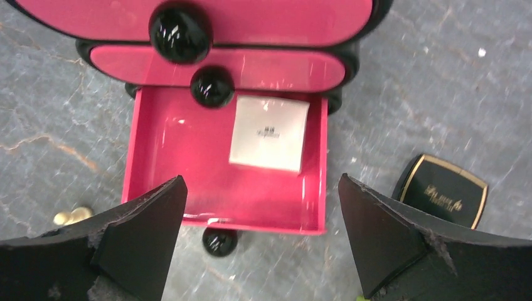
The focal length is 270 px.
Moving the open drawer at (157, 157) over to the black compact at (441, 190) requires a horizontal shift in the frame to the right.
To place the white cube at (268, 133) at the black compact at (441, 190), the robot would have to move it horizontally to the right in the image.
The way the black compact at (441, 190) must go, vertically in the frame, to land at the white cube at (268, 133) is up.
